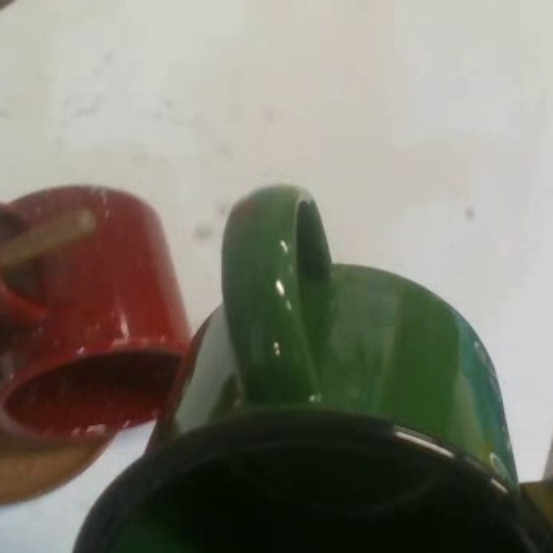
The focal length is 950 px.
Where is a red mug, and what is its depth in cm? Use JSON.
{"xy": [87, 318], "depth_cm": 39.8}
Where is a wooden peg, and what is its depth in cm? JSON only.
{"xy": [49, 236], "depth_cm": 37.2}
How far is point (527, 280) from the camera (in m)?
0.59
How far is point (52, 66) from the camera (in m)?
0.58
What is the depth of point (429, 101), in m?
0.62
